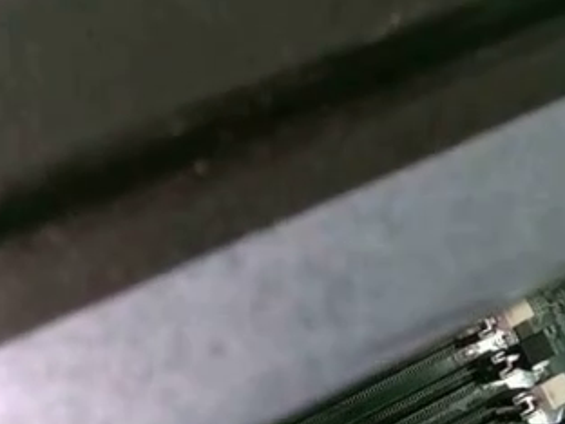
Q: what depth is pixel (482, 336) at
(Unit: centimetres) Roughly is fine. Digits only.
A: 17
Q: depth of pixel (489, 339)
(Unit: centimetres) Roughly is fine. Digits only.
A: 17
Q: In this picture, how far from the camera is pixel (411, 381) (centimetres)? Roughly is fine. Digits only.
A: 17
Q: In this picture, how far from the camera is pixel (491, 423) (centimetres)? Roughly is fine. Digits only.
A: 17
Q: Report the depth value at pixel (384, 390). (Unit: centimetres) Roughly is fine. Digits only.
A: 17
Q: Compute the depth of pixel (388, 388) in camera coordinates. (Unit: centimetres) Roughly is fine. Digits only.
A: 17
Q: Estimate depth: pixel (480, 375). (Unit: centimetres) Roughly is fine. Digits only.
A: 17
